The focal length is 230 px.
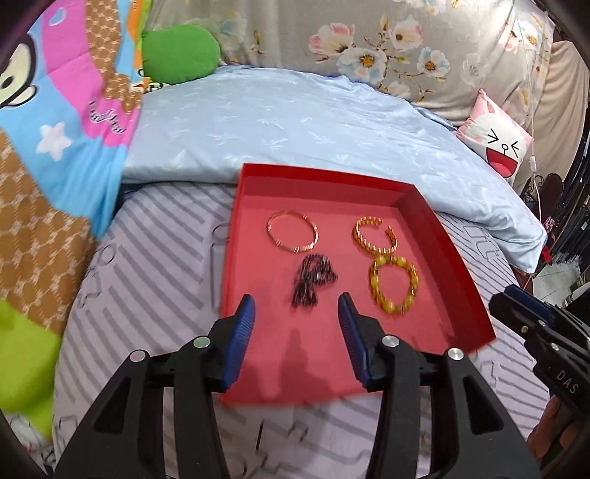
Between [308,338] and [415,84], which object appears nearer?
[308,338]

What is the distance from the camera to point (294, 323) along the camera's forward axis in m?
0.186

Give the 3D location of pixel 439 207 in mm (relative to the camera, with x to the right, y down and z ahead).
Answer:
(243, -55, 325)

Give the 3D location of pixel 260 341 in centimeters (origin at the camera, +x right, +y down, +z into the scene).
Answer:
(-2.9, 8.2, 17.0)

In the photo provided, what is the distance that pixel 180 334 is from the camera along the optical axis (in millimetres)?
160

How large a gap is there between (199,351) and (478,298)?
246 millimetres

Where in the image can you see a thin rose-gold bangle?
[292,231]

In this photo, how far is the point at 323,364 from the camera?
164mm

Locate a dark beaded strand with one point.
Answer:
(312,280)

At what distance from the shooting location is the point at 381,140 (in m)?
0.422

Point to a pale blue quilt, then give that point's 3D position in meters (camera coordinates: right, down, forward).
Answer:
[295,121], at (0.000, -0.228, 0.397)

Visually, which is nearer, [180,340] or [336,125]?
[180,340]

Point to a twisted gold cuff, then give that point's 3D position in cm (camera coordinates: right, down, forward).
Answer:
(375, 234), at (10.1, -0.8, 27.6)

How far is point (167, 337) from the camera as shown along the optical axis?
155 millimetres

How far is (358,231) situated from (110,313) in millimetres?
281

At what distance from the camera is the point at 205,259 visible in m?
0.213

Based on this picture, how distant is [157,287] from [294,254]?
0.142 meters

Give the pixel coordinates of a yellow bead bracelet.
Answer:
(394, 285)

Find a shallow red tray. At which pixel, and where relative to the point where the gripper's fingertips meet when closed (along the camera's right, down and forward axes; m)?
(454, 256), offset (0.182, -0.016, 0.083)

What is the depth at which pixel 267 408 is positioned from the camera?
134 millimetres

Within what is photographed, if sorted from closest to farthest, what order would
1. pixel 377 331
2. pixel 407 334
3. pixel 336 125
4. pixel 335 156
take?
pixel 377 331
pixel 407 334
pixel 335 156
pixel 336 125

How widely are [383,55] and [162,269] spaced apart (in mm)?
1089

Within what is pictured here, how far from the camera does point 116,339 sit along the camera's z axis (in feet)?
0.452
